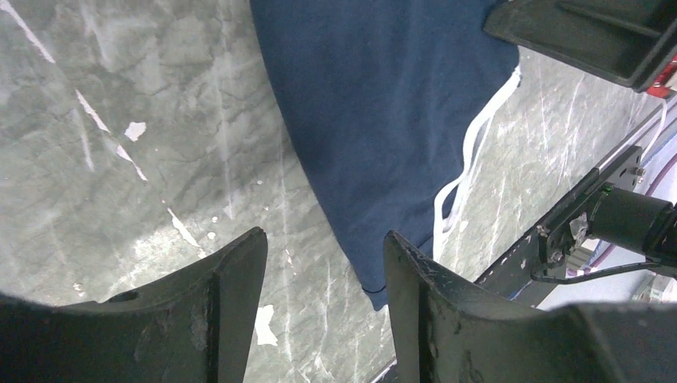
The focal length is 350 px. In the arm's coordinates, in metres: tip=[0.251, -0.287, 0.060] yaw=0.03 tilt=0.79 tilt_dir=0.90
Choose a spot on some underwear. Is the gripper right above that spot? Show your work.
Underwear: at (383, 104)
Spot straight below the gripper: (277, 202)
Gap right in the picture ~ 0.057 m
Gap up in the picture ~ 0.051 m
Picture right, in the arm's axes = (cos(yaw), sin(yaw)) = (cos(0.03), sin(0.03)) = (1.000, 0.030)
Picture up, in the arm's axes = (-sin(yaw), cos(yaw)) = (-0.030, 1.000)
Move = gap right * picture right + gap up * picture up = 0.057 * (1.000, 0.030) + 0.051 * (-0.030, 1.000) = (0.055, 0.053) m
Goal = tip + move = (0.251, -0.287) + (0.055, 0.053) = (0.306, -0.234) m
Distance to move = sqrt(0.055**2 + 0.053**2) = 0.076 m
Lined up (within 0.02 m)? 0.076 >= 0.02, so no
